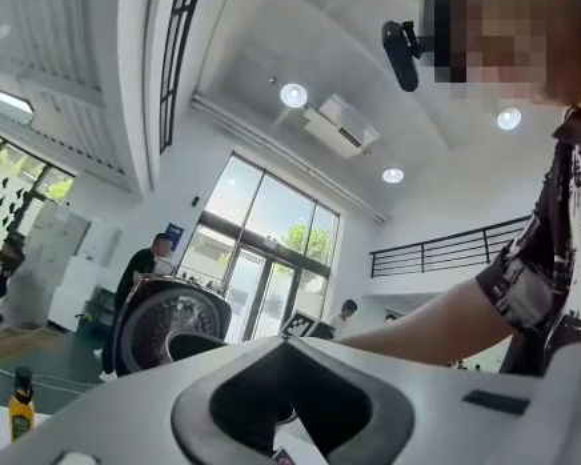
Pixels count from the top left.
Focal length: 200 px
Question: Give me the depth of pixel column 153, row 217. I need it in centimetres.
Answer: 313 centimetres.

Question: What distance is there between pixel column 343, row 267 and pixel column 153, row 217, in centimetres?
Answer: 474 centimetres.

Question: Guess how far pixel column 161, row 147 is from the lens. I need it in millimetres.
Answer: 3309 millimetres.

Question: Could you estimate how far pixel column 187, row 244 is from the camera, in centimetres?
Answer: 340 centimetres.

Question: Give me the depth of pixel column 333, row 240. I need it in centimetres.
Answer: 595 centimetres.

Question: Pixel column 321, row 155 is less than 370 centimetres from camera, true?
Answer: No.

